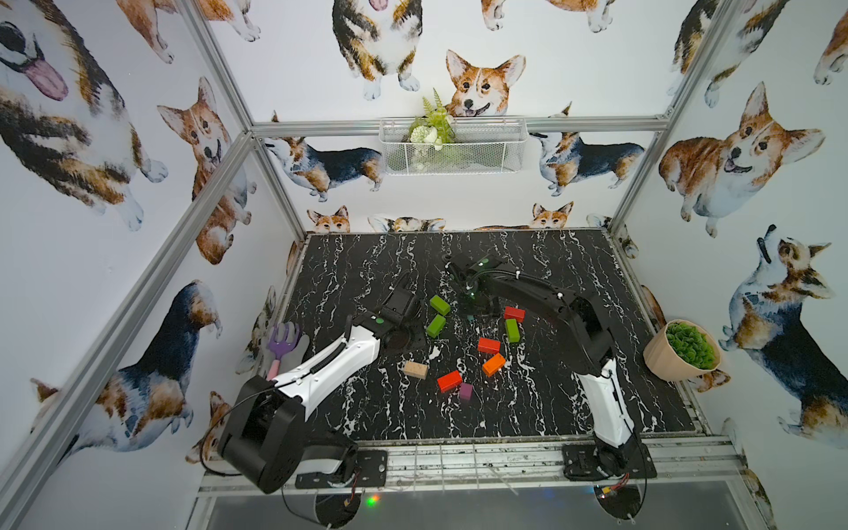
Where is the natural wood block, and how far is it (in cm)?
(417, 370), 87.8 cm
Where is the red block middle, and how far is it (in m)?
(487, 346), 0.926 m
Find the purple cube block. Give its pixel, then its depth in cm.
(467, 389), 86.7 cm
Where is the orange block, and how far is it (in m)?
(494, 365), 0.887 m
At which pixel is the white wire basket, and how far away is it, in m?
(492, 147), 0.867 m
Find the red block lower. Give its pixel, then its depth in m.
(447, 382), 0.862 m
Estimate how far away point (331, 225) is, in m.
1.264
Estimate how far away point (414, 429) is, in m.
0.807
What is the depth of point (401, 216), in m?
1.246
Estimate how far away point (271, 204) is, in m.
1.103
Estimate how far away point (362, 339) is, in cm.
57.1
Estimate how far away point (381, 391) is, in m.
0.870
